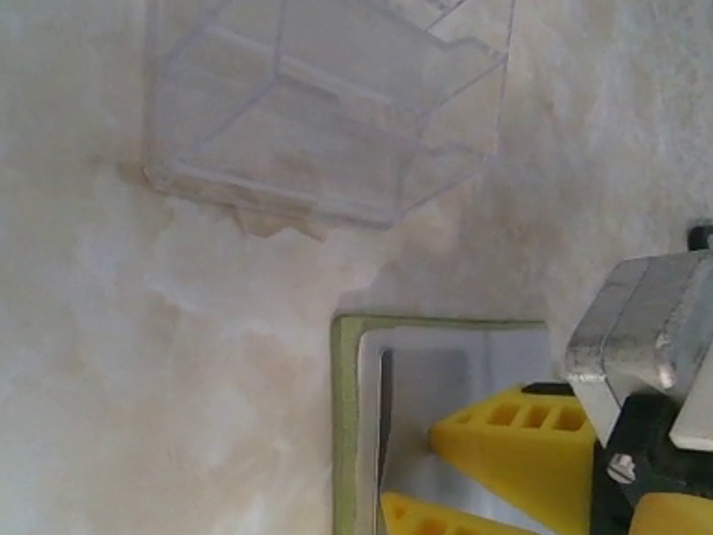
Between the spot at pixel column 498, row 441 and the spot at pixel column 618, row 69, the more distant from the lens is the spot at pixel column 618, row 69.
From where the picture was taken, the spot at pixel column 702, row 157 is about 63cm away.
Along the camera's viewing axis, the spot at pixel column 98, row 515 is 17cm out.
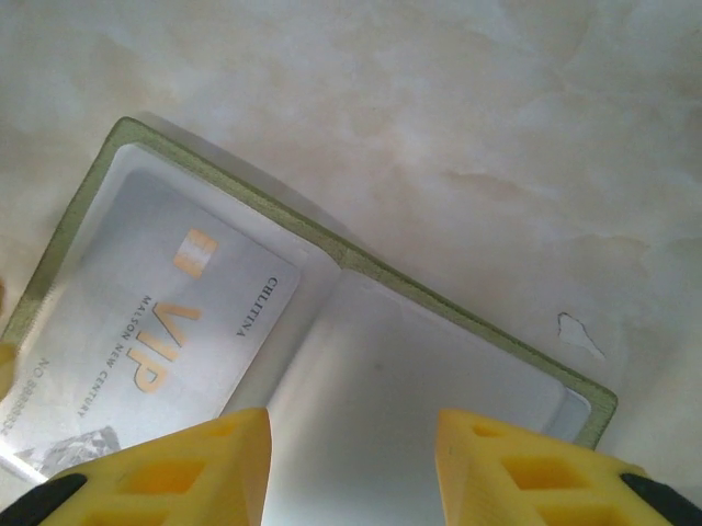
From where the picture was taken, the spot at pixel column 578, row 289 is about 12cm away.
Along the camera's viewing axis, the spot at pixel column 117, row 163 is 12cm out.
